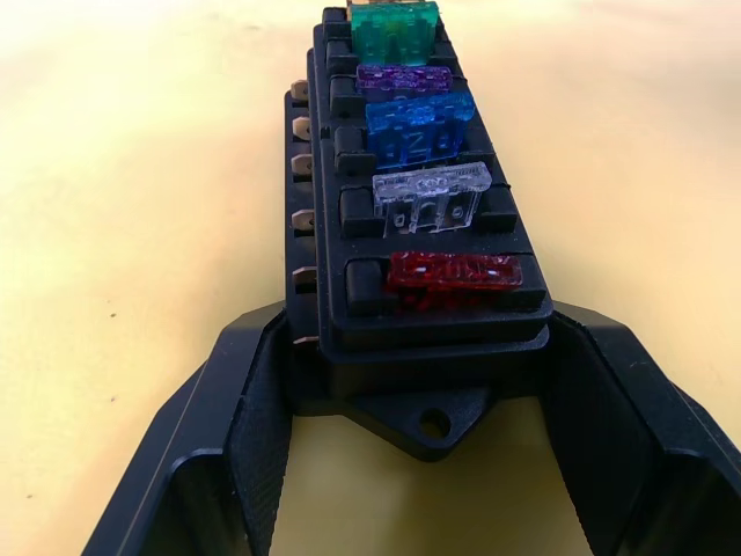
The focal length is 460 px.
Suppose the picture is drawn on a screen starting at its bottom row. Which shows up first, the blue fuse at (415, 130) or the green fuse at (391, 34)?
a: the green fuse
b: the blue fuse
b: the blue fuse

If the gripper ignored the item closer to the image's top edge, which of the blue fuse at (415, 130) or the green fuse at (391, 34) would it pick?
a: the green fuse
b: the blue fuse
b: the blue fuse

